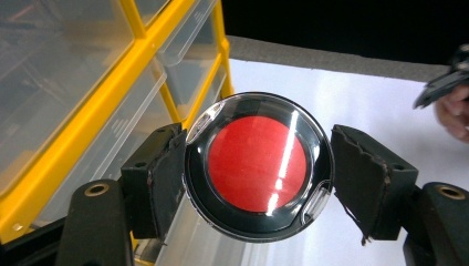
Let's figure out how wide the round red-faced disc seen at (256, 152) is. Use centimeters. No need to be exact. 3
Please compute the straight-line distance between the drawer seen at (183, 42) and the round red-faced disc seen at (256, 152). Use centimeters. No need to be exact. 14
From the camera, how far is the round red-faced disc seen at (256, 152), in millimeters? 85
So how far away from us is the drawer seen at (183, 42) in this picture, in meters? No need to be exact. 0.19
